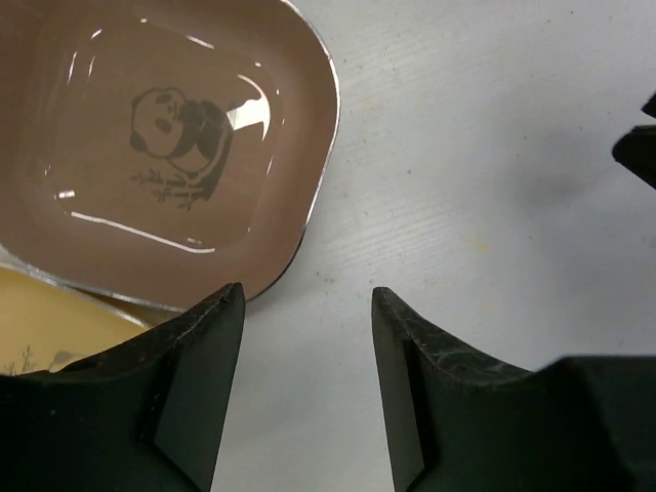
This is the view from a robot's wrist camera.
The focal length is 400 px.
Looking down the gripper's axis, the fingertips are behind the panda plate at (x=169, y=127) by 91 mm.
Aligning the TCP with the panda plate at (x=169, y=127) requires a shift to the left.
